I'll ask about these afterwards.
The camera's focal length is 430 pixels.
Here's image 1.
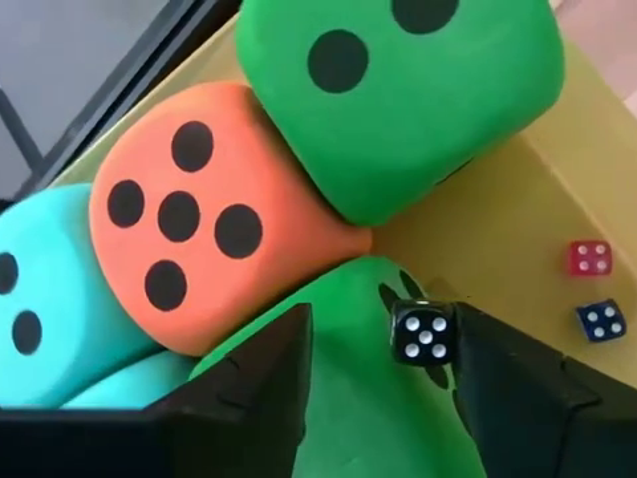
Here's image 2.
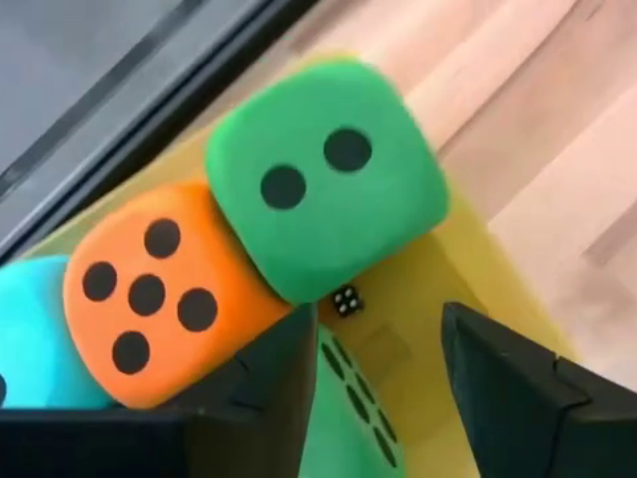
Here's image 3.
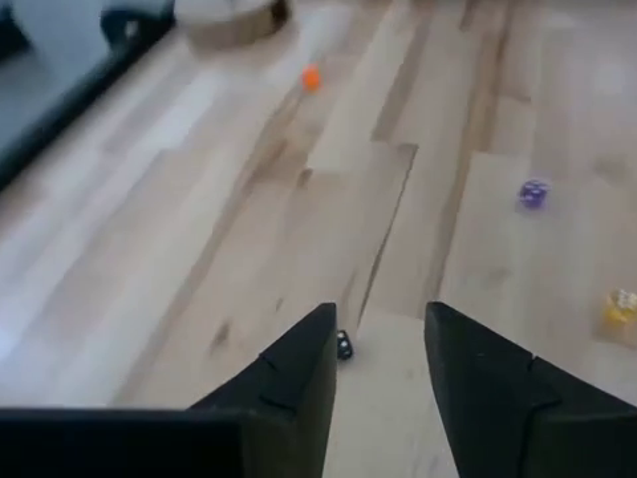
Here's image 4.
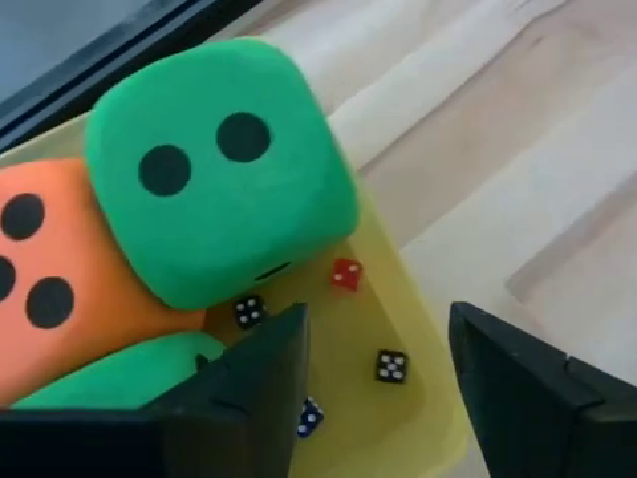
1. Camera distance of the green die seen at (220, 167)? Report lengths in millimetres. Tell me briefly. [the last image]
141 millimeters.
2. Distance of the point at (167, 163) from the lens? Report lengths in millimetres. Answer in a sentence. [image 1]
Its depth is about 144 millimeters.
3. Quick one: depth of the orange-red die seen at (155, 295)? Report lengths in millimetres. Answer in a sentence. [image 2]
Its depth is about 173 millimeters.
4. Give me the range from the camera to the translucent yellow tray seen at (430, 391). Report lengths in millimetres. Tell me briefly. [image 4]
About 195 millimeters.
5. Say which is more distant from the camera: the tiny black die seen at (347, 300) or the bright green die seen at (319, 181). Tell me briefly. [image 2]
the tiny black die
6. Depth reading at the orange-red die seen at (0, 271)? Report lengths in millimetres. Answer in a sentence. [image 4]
The orange-red die seen at (0, 271) sits about 150 millimeters away.
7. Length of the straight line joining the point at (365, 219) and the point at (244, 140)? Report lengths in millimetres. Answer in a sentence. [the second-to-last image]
They're about 152 millimeters apart.
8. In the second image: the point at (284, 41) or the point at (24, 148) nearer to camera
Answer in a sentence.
The point at (284, 41) is nearer.
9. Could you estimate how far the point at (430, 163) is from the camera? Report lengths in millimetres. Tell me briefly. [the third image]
About 339 millimeters from the camera.
